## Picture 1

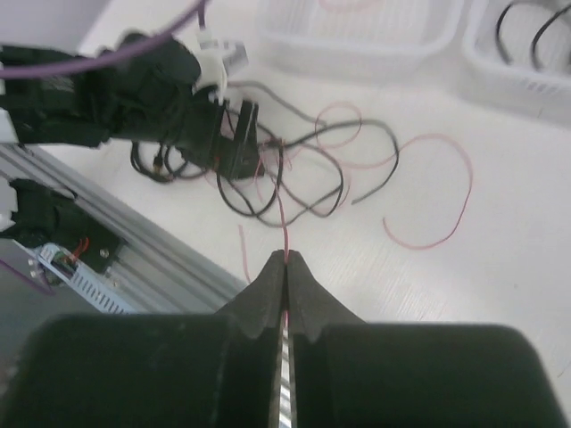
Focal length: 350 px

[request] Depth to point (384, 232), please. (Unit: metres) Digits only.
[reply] 0.487
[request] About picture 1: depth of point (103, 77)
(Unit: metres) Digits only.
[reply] 0.312
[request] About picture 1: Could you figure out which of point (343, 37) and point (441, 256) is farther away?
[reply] point (343, 37)
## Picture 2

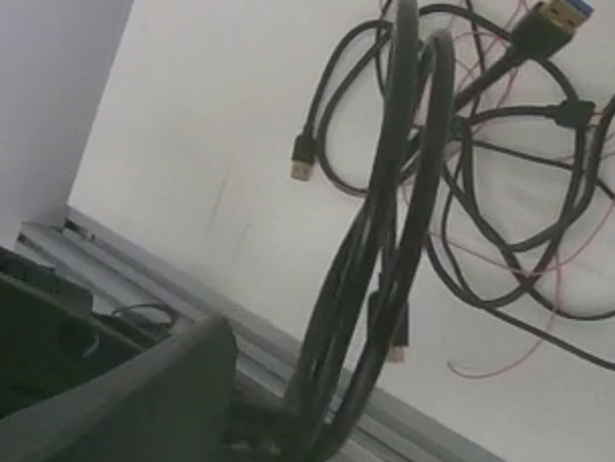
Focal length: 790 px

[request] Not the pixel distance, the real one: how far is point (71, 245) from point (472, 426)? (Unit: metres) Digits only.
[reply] 0.469
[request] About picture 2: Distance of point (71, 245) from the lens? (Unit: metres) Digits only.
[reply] 0.778
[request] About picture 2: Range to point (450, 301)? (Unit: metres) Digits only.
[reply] 0.466
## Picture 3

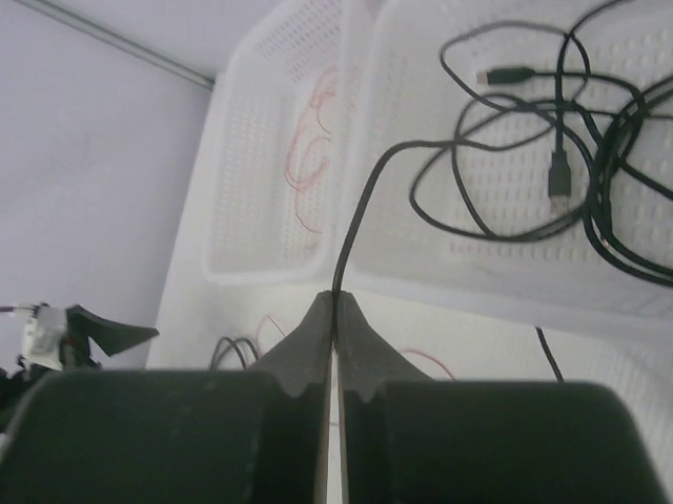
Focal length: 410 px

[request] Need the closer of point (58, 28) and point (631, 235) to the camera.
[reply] point (631, 235)
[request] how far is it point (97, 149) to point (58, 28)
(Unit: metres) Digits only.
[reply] 0.227
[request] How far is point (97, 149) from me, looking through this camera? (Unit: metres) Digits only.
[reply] 0.861
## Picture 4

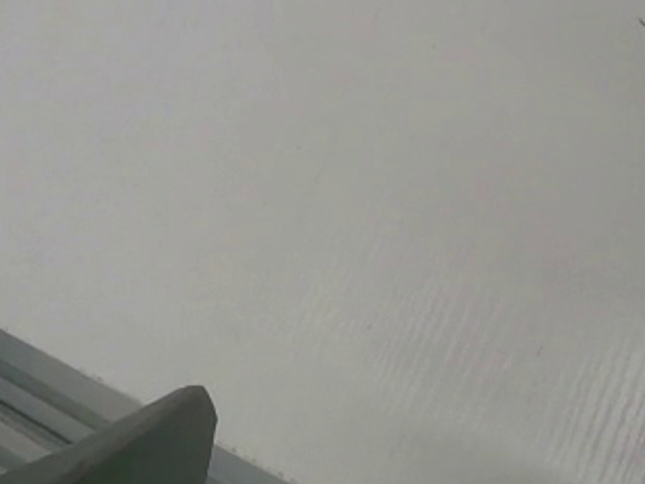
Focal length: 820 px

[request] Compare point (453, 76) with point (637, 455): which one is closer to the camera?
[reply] point (637, 455)
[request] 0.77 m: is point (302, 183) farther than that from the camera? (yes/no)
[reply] No.
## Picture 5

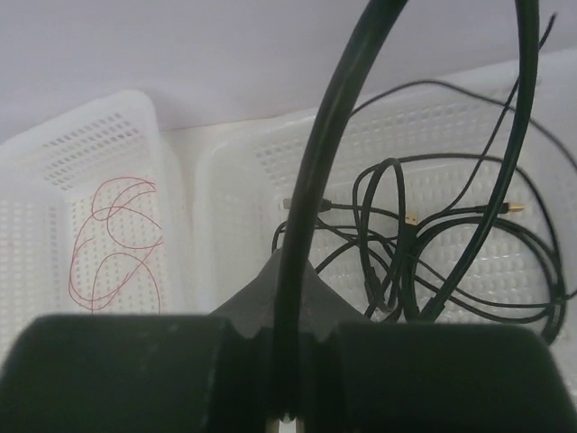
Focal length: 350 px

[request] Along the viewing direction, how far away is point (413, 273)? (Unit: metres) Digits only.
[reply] 0.336
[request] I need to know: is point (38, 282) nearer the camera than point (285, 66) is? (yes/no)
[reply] No.
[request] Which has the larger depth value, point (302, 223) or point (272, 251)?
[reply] point (272, 251)
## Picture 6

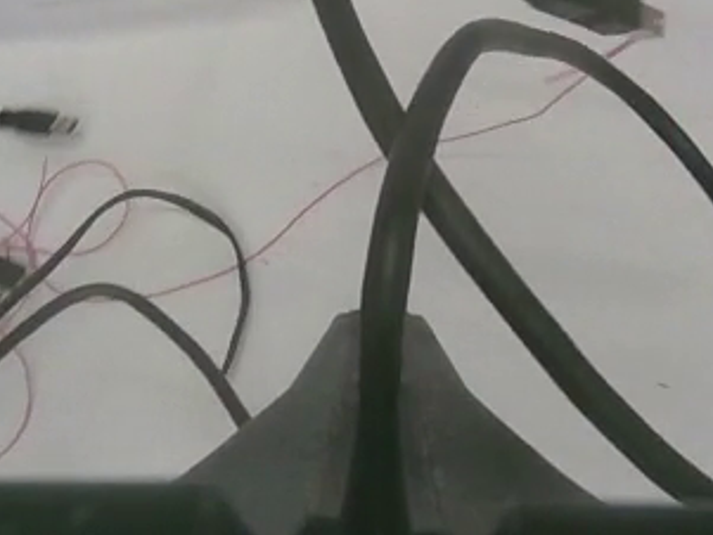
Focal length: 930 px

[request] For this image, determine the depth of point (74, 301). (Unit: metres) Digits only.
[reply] 0.511
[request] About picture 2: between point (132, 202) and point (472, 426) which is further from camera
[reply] point (132, 202)
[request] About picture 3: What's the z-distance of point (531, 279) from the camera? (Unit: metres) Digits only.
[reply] 0.328
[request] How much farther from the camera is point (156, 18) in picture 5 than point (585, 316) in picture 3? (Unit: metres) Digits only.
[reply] 0.074
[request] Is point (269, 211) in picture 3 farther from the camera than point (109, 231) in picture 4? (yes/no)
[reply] Yes.
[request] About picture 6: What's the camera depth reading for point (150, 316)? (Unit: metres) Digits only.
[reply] 0.499
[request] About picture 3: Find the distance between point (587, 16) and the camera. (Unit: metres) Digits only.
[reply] 0.310
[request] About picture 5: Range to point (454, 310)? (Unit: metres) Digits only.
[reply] 0.330
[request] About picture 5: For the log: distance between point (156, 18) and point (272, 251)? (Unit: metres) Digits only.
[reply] 0.241
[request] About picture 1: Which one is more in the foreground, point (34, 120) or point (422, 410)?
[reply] point (422, 410)
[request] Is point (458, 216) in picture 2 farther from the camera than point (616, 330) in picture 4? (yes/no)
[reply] Yes.
